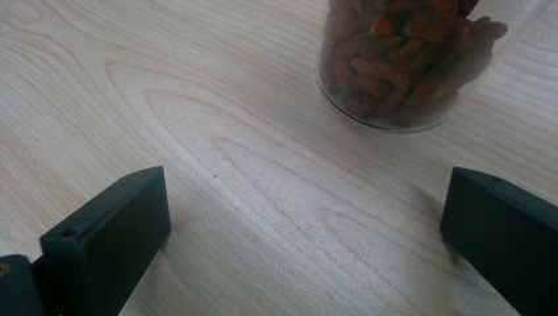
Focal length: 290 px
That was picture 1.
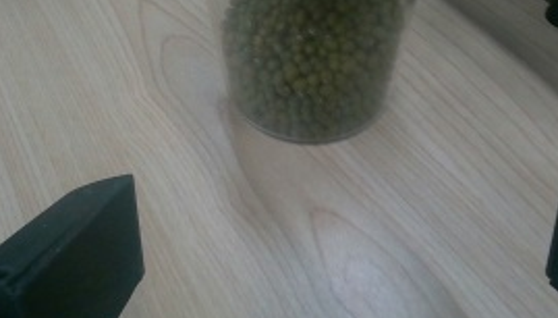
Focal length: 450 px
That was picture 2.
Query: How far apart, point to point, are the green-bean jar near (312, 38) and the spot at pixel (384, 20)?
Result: 0.8 inches
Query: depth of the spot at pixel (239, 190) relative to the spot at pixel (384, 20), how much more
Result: 0.9 inches
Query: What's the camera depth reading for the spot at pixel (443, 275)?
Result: 4.8 inches
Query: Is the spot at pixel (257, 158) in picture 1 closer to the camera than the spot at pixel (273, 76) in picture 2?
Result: Yes
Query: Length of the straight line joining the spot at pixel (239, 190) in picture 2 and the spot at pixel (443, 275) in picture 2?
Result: 2.5 inches
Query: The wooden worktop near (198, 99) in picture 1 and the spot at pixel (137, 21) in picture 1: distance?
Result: 2.3 inches
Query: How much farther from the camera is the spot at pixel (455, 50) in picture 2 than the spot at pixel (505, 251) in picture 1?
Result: 4.0 inches
